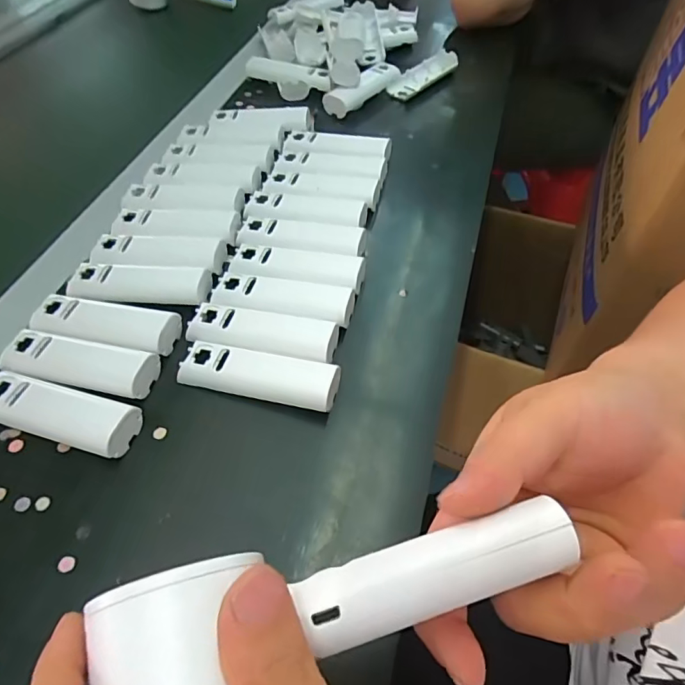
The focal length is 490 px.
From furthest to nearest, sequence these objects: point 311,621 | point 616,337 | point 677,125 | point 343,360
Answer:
1. point 616,337
2. point 677,125
3. point 343,360
4. point 311,621

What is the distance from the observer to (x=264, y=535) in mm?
271

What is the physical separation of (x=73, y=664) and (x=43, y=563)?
14.6cm

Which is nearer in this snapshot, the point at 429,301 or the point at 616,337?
the point at 429,301

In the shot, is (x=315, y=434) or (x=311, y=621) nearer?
(x=311, y=621)

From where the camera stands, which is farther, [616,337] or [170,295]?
[616,337]

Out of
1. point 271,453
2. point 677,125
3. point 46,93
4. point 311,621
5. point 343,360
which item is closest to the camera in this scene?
point 311,621

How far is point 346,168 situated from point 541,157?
2.083ft

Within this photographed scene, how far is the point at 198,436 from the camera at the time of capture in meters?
0.306

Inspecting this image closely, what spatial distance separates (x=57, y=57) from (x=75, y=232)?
23.40 inches

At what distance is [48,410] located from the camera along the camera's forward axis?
0.985 ft

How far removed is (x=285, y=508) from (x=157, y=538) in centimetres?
7.0

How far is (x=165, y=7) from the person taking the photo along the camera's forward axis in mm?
759

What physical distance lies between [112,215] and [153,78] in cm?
59.3

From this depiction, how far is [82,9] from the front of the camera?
756 mm

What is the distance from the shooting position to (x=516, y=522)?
0.532ft

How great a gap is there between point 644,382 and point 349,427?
16.2 cm

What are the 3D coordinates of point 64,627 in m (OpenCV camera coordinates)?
(-0.085, 0.088, 0.151)

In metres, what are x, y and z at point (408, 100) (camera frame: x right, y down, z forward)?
(0.076, -0.280, 0.569)

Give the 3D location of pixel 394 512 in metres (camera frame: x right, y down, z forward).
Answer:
(0.029, 0.094, 0.273)

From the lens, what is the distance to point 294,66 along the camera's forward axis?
0.560m

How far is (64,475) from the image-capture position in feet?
0.942

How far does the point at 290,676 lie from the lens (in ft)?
0.414
